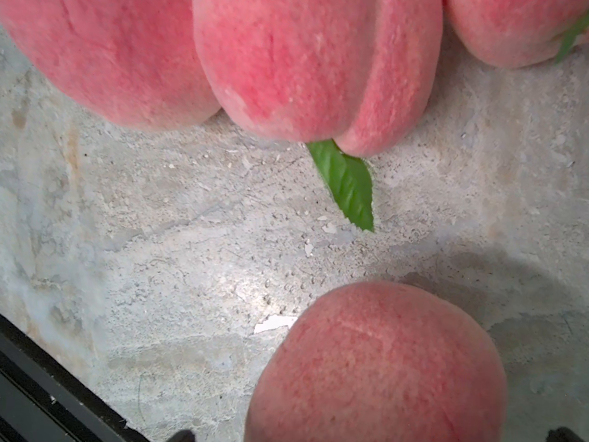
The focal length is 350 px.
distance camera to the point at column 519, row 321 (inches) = 5
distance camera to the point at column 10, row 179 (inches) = 9
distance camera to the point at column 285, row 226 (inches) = 6
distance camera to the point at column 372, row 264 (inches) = 6
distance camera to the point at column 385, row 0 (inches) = 4
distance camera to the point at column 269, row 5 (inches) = 3
